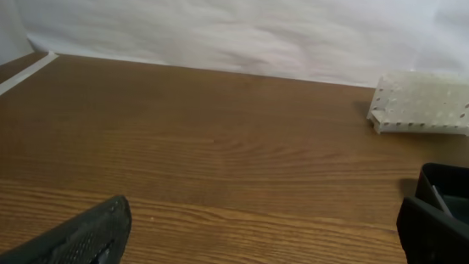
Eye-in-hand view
the white perforated plastic rack at (427,103) left-right relation to gripper: right
gripper advance to level with the white perforated plastic rack at (427,103) (cm): 34
